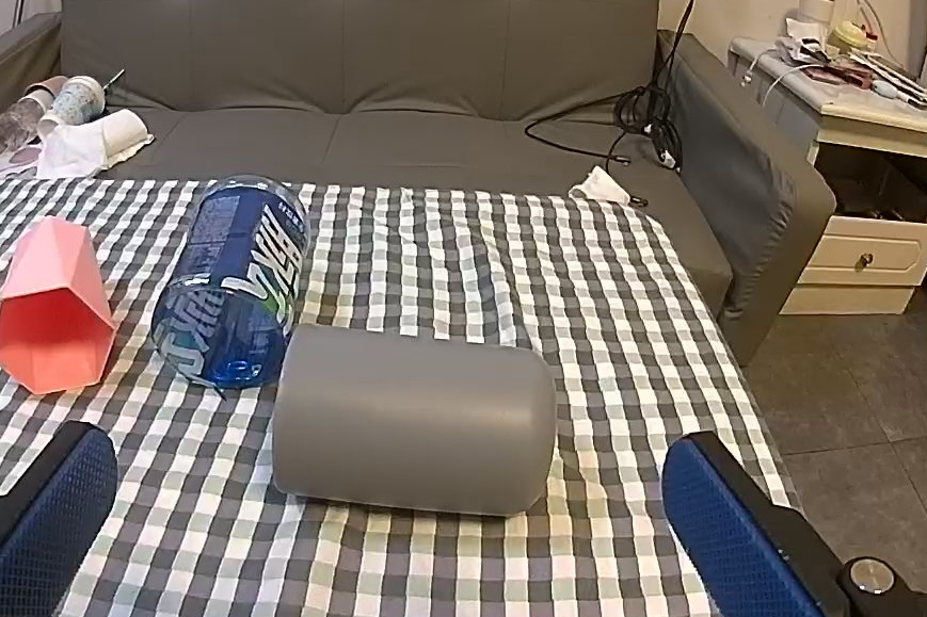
**Question:** How far does the smooth grey cylindrical cup extend at its longest? A rough figure will do.
**Answer:** 10 cm

**Question:** Would you say the nightstand or the smooth grey cylindrical cup is farther from the camera?
**Answer:** the nightstand

**Question:** With the gripper opened to 5.2 cm, will the smooth grey cylindrical cup fit between the fingers? Reply YES or NO.
**Answer:** NO

**Question:** From the smooth grey cylindrical cup at (378,417), how far is the nightstand at (899,195)? A rough figure will do.
**Answer:** 146 cm

